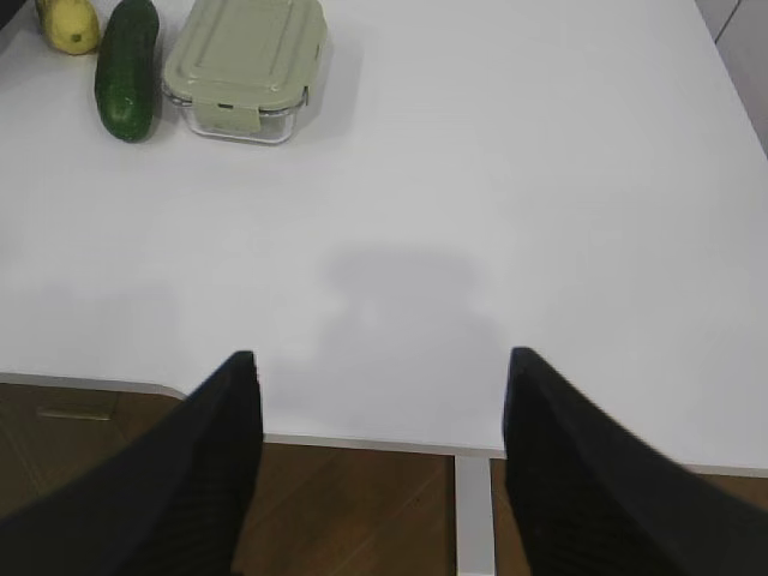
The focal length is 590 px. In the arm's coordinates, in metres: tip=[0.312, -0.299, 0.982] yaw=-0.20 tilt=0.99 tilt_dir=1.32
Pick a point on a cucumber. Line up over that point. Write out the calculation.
Cucumber: pixel (124, 87)
Going straight down, the gripper lands at: (342, 540)
Offset right in the image ≈ -0.163 m
Offset up in the image ≈ 0.297 m
Image right, in the arm's axes = (cos(yaw), sin(yaw)) = (cos(-0.20), sin(-0.20)) = (0.980, -0.199)
Image up, in the arm's axes = (-sin(yaw), cos(yaw)) = (0.199, 0.980)
Move = offset right × image right + offset up × image up = -0.163 × (0.980, -0.199) + 0.297 × (0.199, 0.980) = (-0.101, 0.323) m
Target = tip + move = (0.312, -0.299) + (-0.101, 0.323) = (0.211, 0.024) m
Distance to move = √((-0.101)² + 0.323²) = 0.338 m
Lined up to begin with (within 0.02 m)? 0.338 ≥ 0.02, so no
